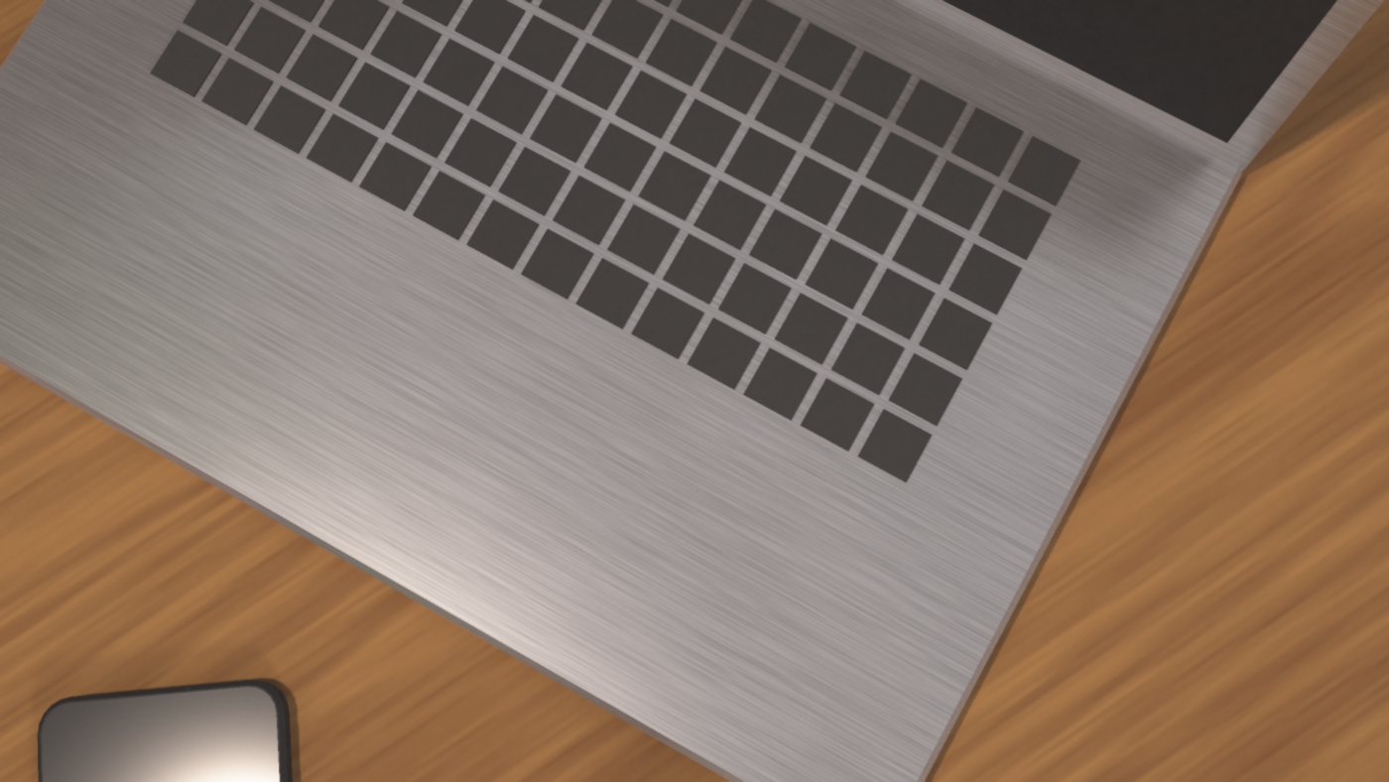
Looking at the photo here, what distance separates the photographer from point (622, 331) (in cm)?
50.5

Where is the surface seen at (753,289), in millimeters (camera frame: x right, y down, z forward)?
(18, -30, 505)

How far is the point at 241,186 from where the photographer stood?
517 mm

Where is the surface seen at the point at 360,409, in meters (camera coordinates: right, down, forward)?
(-0.099, 0.005, 0.503)

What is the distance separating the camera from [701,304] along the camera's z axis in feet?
1.66

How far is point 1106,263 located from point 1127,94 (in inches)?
2.00

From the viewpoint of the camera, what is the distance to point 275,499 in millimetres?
499

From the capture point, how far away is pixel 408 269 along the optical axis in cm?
51.0

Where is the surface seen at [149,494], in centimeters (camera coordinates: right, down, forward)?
(-16.5, 3.1, 51.3)

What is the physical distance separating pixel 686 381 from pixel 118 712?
0.19 meters

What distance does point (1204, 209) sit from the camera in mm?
505

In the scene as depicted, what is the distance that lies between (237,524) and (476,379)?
85 millimetres

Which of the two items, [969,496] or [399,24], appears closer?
[969,496]

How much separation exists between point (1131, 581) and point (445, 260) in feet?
0.74

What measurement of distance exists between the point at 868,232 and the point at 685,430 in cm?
8.1

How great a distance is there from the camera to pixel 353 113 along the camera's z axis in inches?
20.44

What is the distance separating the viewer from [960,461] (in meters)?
0.49

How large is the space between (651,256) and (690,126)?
0.04m

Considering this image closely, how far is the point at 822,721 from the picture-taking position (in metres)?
0.48
